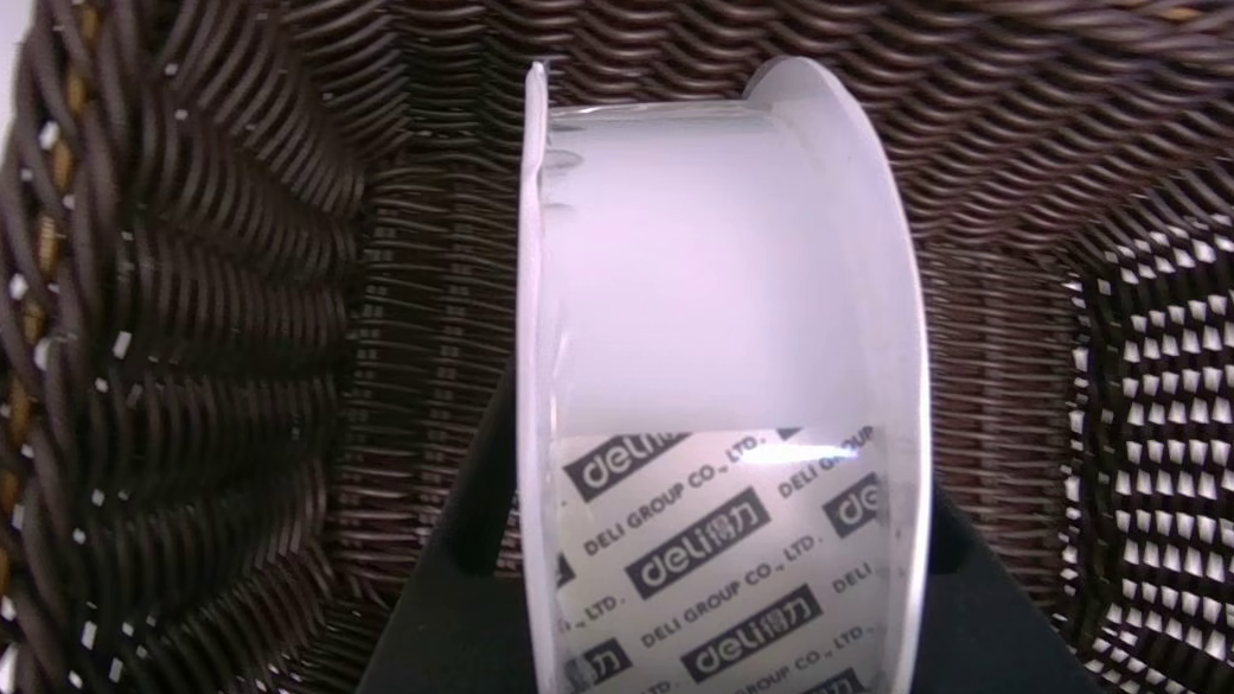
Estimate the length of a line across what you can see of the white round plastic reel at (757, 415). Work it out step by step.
Physical size ≈ 3.7 cm
Endpoints: (518, 415), (927, 415)
Size in the image = 927 − 518 = 409 px
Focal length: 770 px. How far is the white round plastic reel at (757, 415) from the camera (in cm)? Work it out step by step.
Distance = focal length × physical size / size in the image = 770 × 3.7 / 409 = 7.0 cm
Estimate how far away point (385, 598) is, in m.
0.204
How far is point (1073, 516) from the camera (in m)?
0.247
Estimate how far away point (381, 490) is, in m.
0.207
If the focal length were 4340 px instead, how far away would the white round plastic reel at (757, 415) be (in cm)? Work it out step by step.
Distance = focal length × physical size / size in the image = 4340 × 3.7 / 409 = 39.3 cm
